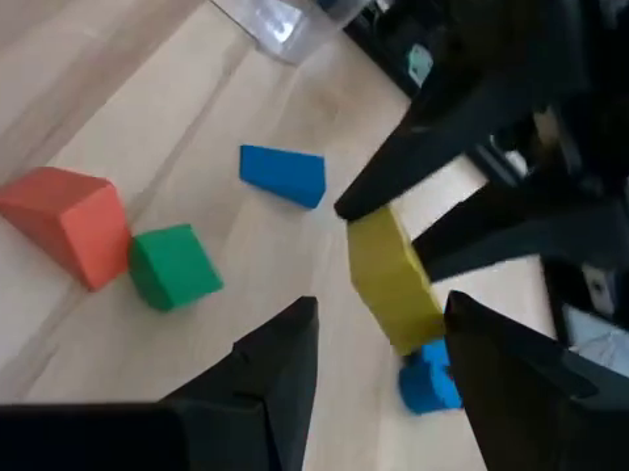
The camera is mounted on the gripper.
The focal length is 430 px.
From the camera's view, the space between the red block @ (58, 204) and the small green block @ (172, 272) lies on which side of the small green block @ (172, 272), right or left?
left
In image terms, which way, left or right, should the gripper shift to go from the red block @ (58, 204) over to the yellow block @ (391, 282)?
right
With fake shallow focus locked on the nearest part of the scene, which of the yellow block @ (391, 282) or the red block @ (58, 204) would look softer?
the red block
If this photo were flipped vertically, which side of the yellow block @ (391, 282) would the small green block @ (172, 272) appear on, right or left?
left
